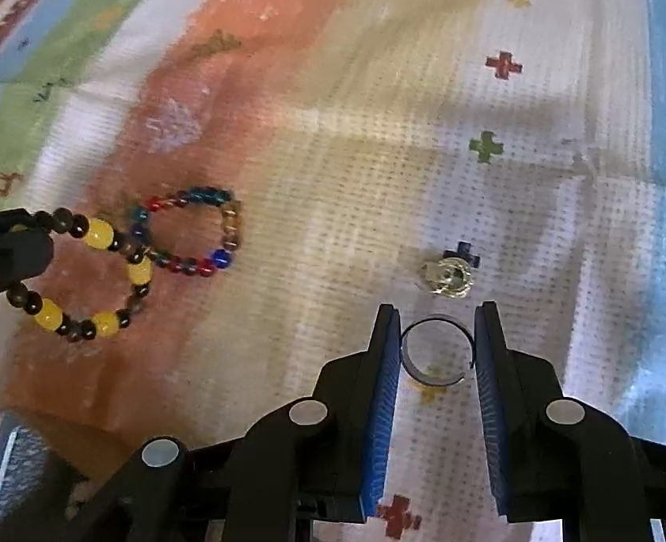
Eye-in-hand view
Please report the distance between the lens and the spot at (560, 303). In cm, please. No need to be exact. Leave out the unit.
19
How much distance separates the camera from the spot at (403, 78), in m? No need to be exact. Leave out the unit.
0.25
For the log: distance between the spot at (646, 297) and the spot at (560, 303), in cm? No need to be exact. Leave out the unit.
4
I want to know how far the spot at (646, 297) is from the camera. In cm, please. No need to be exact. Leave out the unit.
18
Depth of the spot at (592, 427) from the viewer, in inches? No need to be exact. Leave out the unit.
3
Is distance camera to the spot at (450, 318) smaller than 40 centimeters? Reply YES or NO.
YES
